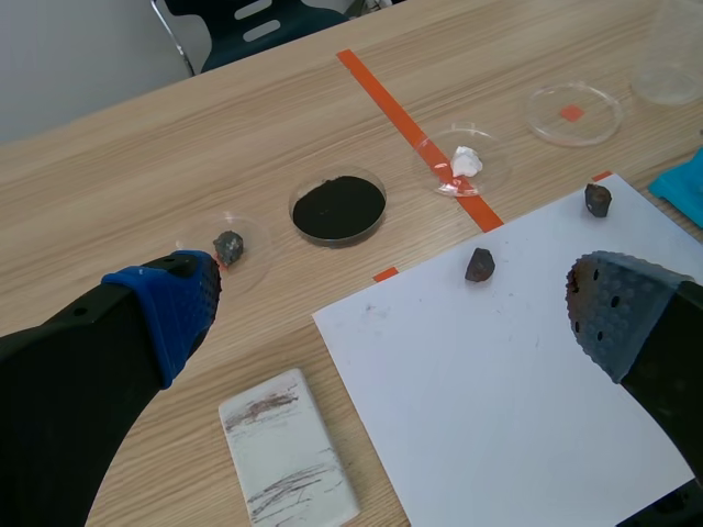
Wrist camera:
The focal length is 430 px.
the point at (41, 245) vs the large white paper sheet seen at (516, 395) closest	the large white paper sheet seen at (516, 395)
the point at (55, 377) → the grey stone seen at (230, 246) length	309 mm
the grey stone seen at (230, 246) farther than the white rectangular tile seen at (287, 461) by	96 mm
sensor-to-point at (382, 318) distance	330 mm
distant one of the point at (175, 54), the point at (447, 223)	the point at (175, 54)
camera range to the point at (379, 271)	354 mm
